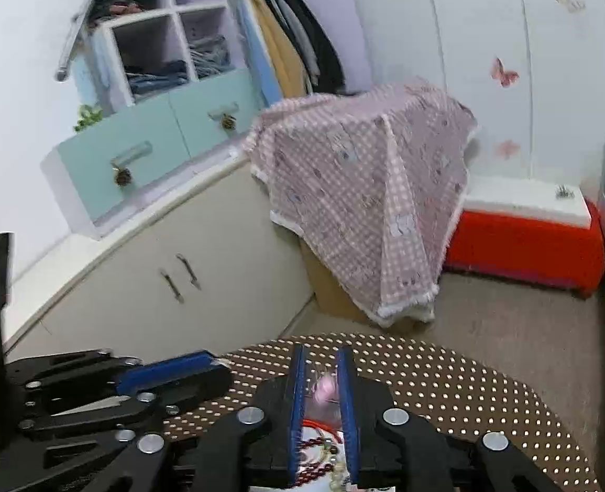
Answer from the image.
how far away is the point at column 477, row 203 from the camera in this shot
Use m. 1.152 meters
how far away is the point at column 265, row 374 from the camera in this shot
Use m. 0.348 meters
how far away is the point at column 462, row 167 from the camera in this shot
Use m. 1.154 meters
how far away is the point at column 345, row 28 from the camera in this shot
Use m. 1.225 meters
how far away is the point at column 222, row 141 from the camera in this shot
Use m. 1.033 meters
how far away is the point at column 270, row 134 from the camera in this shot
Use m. 1.003 meters
